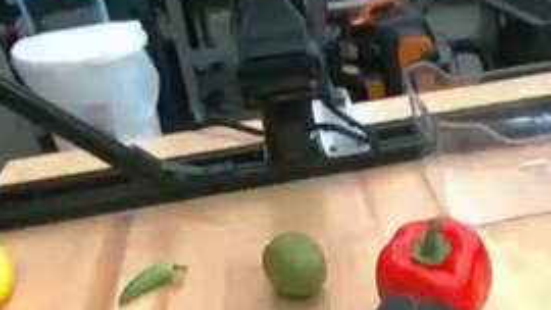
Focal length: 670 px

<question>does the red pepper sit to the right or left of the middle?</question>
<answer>Right.</answer>
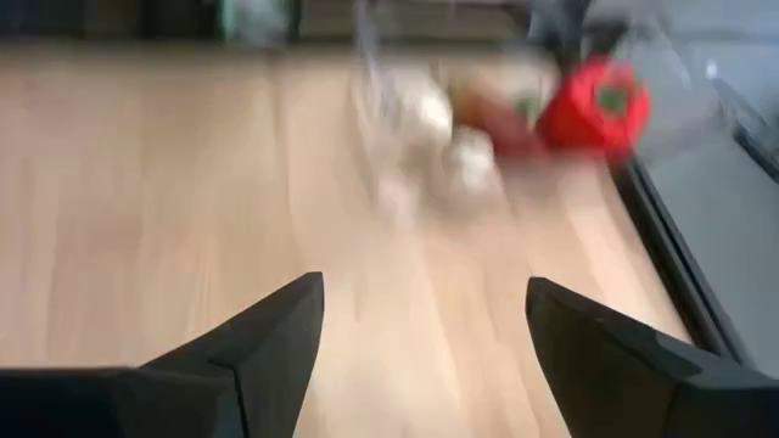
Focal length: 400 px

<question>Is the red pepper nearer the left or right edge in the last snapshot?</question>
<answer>Right.</answer>
